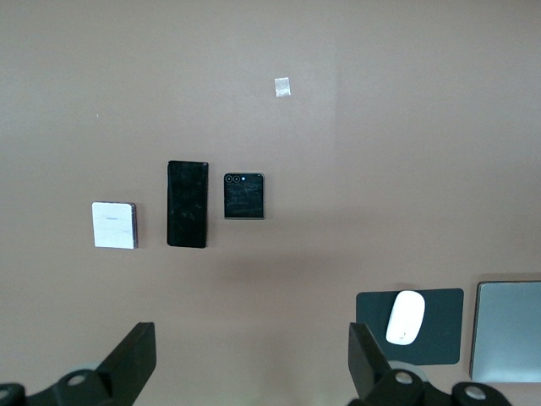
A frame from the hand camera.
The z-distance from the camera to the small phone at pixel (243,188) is 0.592 metres.
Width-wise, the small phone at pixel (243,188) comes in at 0.070 metres.
